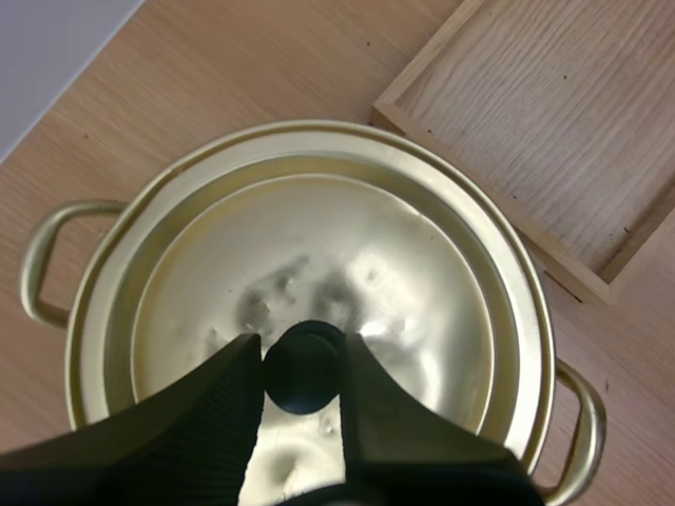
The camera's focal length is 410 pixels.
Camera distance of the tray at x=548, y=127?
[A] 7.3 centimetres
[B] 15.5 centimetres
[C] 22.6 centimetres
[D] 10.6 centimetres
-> [C]
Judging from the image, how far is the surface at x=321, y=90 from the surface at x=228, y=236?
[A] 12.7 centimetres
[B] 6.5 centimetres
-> [A]
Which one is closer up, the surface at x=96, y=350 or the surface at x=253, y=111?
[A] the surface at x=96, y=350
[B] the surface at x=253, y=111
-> [A]
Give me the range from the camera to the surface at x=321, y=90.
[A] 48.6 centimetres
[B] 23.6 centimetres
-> [B]
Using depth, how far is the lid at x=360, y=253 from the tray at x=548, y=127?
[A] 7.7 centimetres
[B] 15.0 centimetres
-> [B]
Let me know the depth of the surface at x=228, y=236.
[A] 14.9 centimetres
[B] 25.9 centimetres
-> [A]
